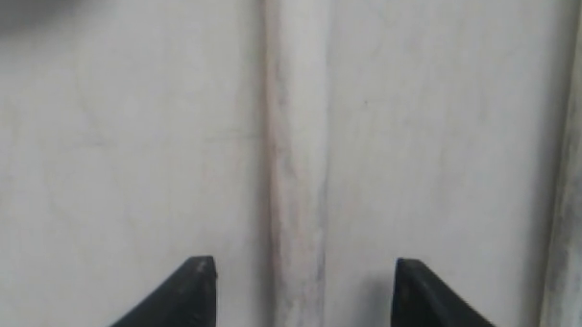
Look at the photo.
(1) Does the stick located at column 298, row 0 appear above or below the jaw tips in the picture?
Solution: above
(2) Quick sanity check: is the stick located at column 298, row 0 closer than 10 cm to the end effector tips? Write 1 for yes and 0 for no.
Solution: 1
